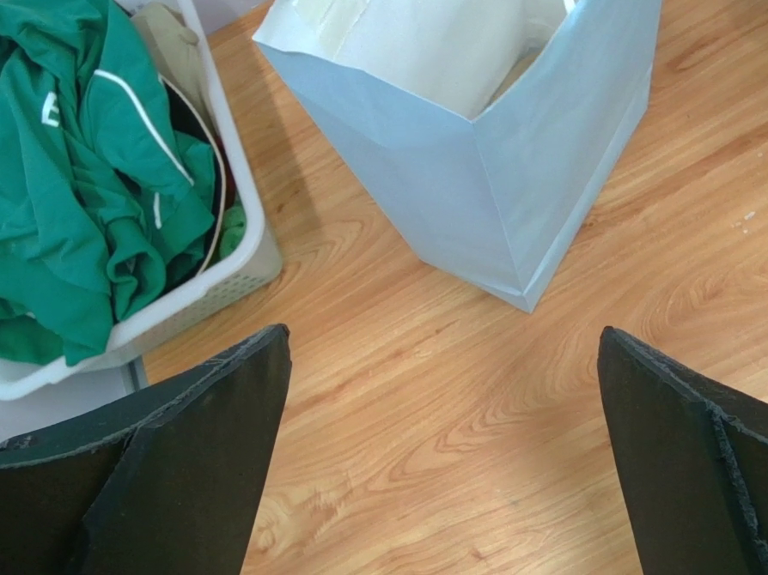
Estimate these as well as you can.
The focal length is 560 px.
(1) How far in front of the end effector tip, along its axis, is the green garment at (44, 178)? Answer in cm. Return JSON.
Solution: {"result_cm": 20.6}
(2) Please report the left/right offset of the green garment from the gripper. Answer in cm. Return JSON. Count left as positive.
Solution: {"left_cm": 27.4}
